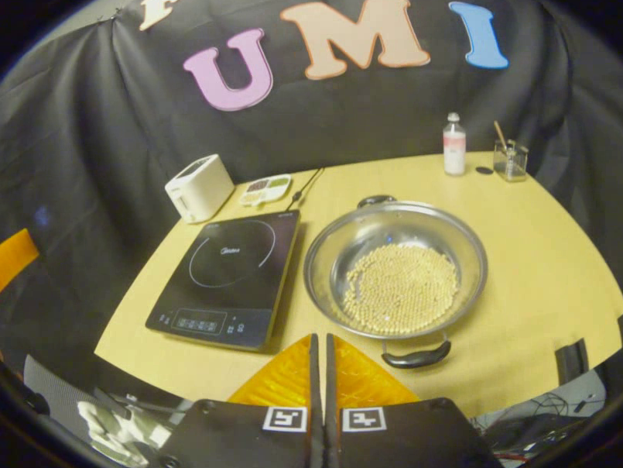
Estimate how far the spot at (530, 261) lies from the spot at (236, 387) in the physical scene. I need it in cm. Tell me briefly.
Around 55.1 centimeters, point to point.
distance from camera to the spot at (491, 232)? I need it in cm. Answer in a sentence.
I'd say 40.5 centimeters.
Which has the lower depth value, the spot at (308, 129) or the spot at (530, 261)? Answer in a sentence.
The spot at (530, 261) is nearer the lens.
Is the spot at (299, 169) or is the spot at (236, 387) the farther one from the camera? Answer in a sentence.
The spot at (299, 169) is further away.
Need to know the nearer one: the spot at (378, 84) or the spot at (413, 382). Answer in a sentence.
The spot at (413, 382) is closer.
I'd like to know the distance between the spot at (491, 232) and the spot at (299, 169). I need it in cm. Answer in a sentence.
My estimate is 63.1 centimeters.
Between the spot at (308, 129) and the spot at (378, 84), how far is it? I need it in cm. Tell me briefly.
Somewhere around 27.0 centimeters.
